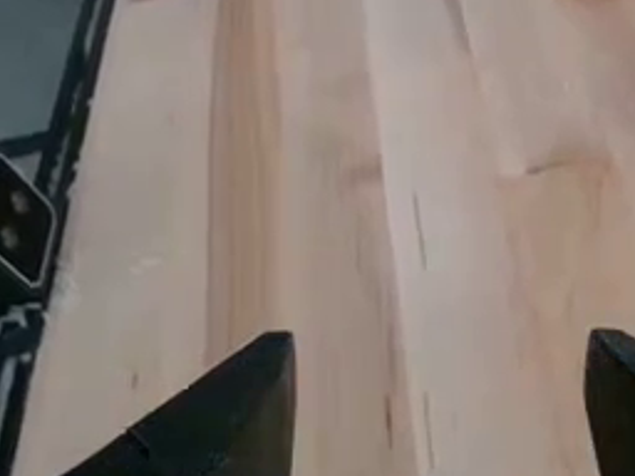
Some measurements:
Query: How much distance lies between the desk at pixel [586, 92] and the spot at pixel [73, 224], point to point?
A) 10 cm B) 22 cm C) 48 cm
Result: B
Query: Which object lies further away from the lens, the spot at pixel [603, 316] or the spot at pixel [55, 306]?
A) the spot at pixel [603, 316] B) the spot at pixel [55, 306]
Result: B
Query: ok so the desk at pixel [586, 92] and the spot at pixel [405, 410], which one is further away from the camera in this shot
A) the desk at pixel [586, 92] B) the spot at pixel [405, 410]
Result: A
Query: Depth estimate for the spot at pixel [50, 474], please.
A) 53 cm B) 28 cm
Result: B
